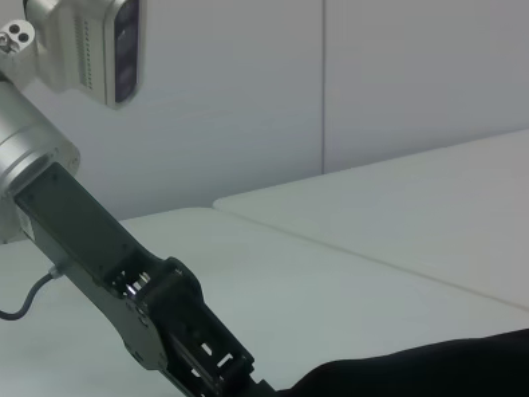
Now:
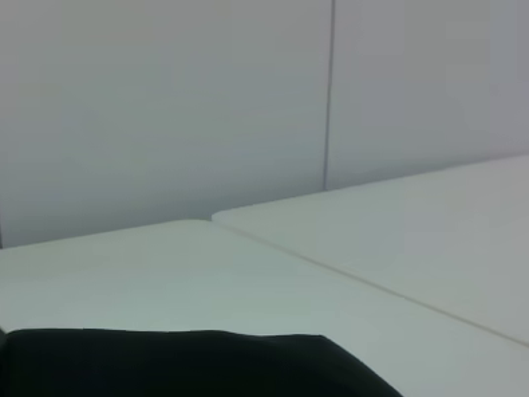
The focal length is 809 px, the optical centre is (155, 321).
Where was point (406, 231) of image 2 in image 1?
[407, 208]
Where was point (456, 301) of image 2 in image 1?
[460, 272]
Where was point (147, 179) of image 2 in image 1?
[149, 169]
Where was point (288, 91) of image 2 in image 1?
[284, 77]
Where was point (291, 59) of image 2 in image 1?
[285, 45]
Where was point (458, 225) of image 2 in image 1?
[459, 201]
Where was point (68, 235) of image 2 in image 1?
hidden
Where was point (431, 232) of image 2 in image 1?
[433, 208]
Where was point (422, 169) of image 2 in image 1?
[419, 149]
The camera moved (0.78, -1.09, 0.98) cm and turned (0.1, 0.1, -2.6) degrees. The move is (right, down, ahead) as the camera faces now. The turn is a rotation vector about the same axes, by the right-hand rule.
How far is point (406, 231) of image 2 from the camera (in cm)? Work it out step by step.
Match in image 1: (407, 208)
Lens distortion: small
Corrected for the turn = (407, 208) rotated by (-0.1, -0.1, 2.6) degrees = (410, 221)
Disparity in y = 221 - 231 = -10 px
Pixels from centre = 221 - 321 = -100 px
Depth = (focal length · move down - pixels from centre · move ahead) / disparity = (809 · (-1.09) - (-100) · 0.98) / (-10) = (-881.81 - (-98)) / (-10) = -783.81 / (-10) = 78.4 cm
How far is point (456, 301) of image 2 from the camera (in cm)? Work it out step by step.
Match in image 1: (460, 272)
Lens distortion: small
Corrected for the turn = (460, 272) rotated by (-0.1, -0.1, 2.6) degrees = (460, 287)
Disparity in y = 287 - 301 = -14 px
Pixels from centre = 287 - 321 = -34 px
Depth = (focal length · move down - pixels from centre · move ahead) / disparity = (809 · (-1.09) - (-34) · 0.98) / (-14) = (-881.81 - (-33.32)) / (-14) = -848.49 / (-14) = 60.6 cm
